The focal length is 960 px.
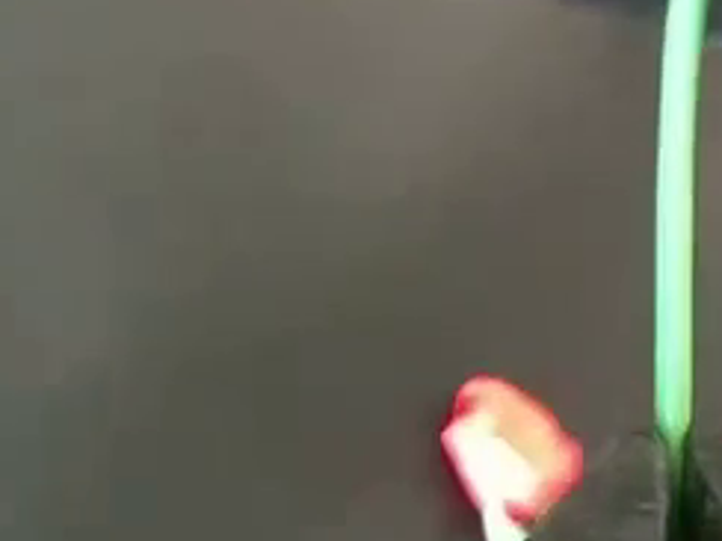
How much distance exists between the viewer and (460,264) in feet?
1.08

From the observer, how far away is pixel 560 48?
0.38 m

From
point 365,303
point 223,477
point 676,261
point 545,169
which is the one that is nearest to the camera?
point 676,261

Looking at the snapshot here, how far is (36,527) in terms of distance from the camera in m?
0.26

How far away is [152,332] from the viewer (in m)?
0.29

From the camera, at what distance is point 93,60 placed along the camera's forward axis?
31.1cm

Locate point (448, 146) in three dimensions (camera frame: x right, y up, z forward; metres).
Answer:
(0.032, 0.044, 0.346)

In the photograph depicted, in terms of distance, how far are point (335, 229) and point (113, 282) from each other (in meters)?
0.07

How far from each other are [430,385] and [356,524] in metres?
0.05

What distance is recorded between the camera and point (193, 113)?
12.42 inches

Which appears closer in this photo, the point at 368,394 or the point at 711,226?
the point at 368,394

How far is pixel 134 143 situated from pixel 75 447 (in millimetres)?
91

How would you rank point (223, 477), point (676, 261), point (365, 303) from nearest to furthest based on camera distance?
point (676, 261)
point (223, 477)
point (365, 303)

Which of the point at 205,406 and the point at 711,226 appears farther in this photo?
the point at 711,226

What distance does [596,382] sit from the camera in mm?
330

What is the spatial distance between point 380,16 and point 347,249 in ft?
0.31

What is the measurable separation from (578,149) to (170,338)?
17.1 centimetres

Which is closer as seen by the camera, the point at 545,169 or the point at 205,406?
the point at 205,406

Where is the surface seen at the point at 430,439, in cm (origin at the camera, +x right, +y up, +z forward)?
(2.2, -5.3, 30.2)

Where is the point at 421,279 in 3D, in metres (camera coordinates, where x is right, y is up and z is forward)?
(0.021, -0.003, 0.321)

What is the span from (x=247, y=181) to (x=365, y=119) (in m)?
0.05

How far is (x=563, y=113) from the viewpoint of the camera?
0.37m

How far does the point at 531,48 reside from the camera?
0.38 meters
